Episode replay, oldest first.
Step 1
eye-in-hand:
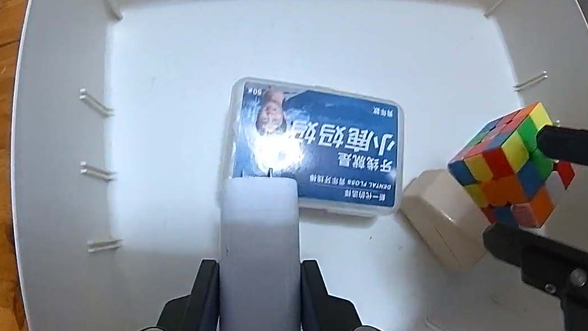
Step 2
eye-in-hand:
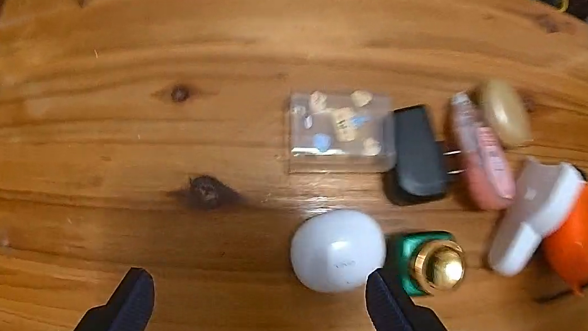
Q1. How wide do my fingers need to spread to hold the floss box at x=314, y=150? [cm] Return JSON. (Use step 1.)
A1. {"value_cm": 5.5}

